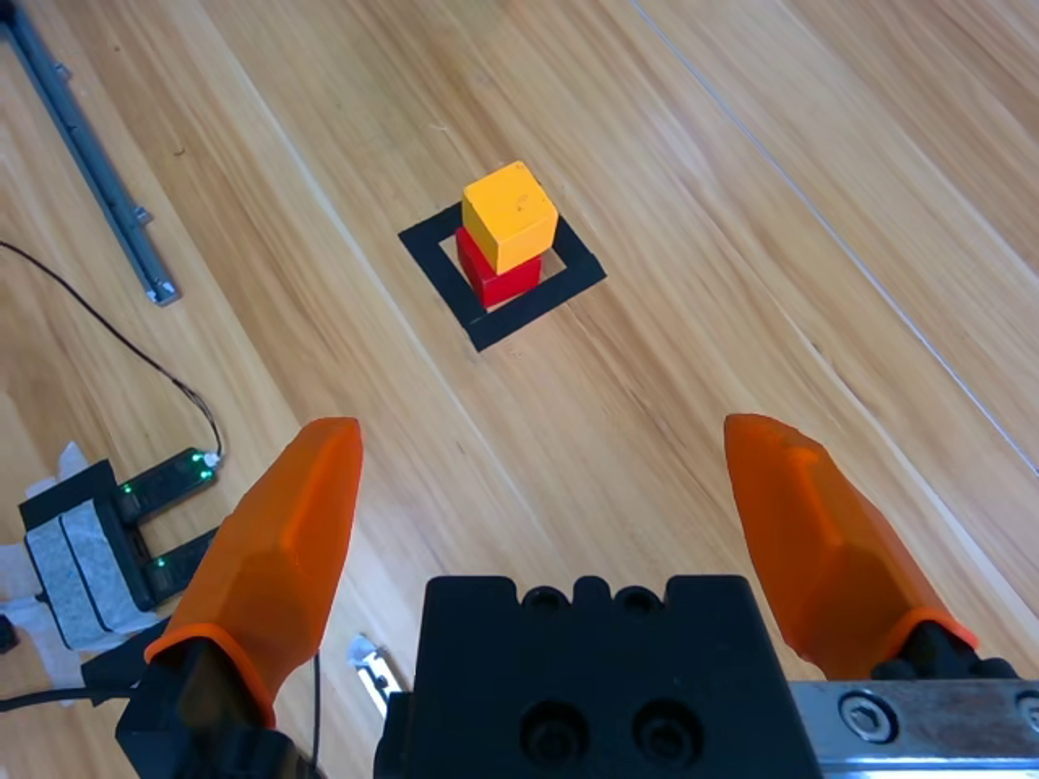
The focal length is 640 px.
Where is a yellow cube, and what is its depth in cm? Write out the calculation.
Location: (510, 218)
Opposite edges: (483, 177), (535, 254)
Span in the image = √((535 - 483)² + (254 - 177)²) = 93 px
True span ≈ 5.2 cm
Depth = focal length × true span / span in the image = 640 × 5.2 / 93 = 35.8 cm
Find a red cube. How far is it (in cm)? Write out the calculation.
Location: (495, 288)
Opposite edges: (459, 262), (531, 288)
Span in the image = √((531 - 459)² + (288 - 262)²) = 77 px
True span ≈ 5.0 cm
Depth = focal length × true span / span in the image = 640 × 5.0 / 77 = 41.6 cm
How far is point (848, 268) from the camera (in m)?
0.438
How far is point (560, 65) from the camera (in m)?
0.475
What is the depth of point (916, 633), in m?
0.090
